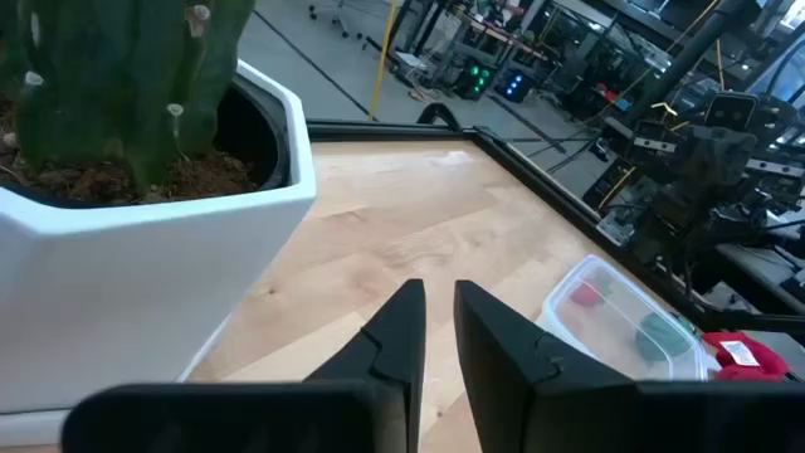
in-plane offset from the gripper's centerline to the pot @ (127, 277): Left 8.4 centimetres and up 0.7 centimetres
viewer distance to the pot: 10.7 centimetres
